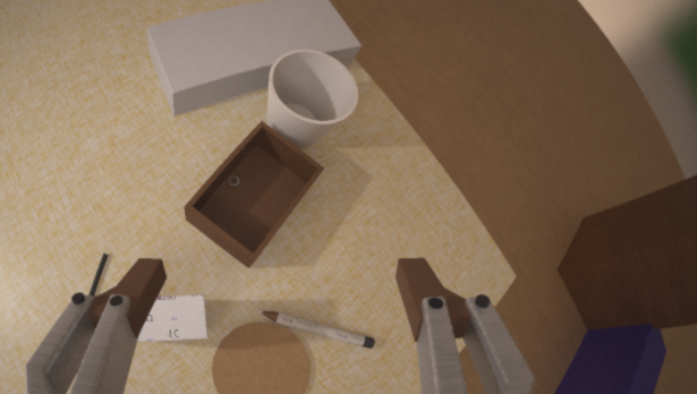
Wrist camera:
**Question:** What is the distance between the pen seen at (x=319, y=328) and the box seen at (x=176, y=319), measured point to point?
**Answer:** 13.8 cm

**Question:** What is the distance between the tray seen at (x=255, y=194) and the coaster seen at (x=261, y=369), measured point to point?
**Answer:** 16.2 cm

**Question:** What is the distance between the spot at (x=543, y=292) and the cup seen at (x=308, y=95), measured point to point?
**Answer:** 144.8 cm

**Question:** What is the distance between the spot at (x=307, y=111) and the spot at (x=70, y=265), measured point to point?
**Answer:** 28.6 cm

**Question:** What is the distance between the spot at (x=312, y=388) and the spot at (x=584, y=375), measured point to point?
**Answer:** 152.5 cm

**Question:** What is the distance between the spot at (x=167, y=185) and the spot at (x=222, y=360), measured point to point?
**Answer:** 16.8 cm

